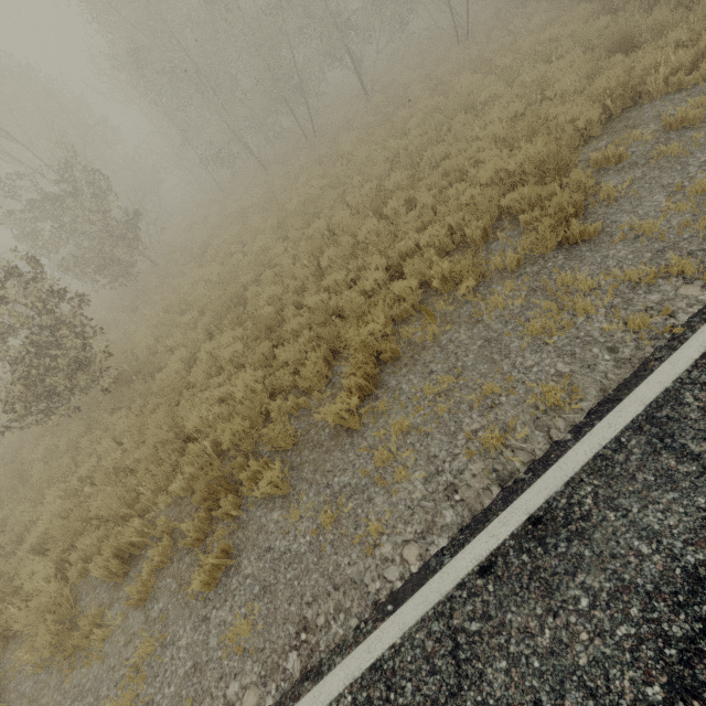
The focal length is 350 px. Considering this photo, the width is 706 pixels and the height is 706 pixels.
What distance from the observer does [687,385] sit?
3.06 meters

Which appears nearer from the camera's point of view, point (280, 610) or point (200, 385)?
point (280, 610)

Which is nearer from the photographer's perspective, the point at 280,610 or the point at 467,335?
the point at 280,610

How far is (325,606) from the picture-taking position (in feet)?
11.5

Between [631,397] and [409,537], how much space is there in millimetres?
2465

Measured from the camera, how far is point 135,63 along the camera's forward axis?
56.3 ft

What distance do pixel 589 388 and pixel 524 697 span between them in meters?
2.61

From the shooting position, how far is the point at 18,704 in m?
4.58

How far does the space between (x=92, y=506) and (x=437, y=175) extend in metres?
9.89

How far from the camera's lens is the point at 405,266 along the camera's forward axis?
22.3 feet

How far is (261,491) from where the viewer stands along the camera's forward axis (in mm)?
4316

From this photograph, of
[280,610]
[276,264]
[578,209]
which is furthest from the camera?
[276,264]

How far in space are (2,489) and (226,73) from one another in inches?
795

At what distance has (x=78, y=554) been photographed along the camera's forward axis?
590 centimetres

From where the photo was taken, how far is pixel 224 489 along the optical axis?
4980 mm

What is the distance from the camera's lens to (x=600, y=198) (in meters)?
5.29

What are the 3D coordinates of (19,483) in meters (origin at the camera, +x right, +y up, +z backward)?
(-8.47, -3.32, -8.96)

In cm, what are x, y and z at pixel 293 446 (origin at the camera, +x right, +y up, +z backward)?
(-86, -136, -516)

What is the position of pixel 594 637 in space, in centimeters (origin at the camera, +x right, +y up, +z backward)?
(160, -189, -235)

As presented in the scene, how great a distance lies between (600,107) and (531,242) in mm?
3565

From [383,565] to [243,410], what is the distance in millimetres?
3324

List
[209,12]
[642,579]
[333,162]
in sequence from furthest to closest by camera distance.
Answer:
[209,12]
[333,162]
[642,579]
